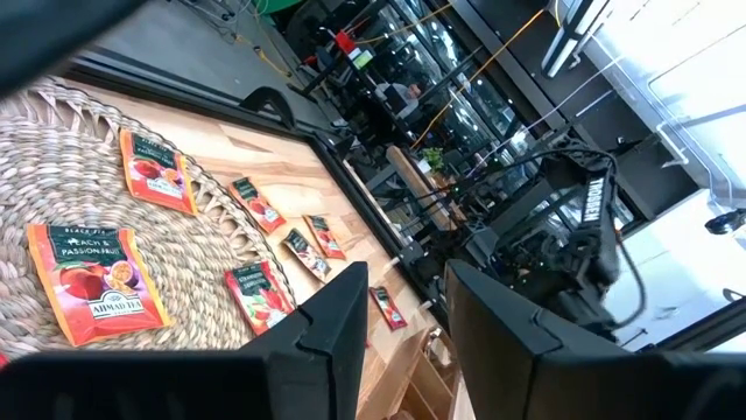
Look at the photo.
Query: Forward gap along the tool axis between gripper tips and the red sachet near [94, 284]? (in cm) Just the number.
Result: 9
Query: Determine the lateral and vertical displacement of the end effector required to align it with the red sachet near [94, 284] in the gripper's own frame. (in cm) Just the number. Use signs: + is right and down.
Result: (-17, 6)
